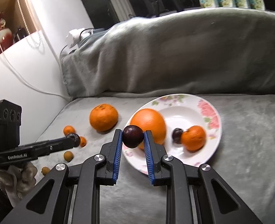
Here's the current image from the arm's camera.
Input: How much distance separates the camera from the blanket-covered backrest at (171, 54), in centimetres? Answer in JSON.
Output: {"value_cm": 24.7}
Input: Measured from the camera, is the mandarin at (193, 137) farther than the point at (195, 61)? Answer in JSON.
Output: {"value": false}
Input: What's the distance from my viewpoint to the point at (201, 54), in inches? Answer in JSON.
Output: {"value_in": 8.7}
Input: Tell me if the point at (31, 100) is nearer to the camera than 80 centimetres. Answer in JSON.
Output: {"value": true}
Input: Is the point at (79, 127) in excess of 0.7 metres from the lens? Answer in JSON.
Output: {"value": false}
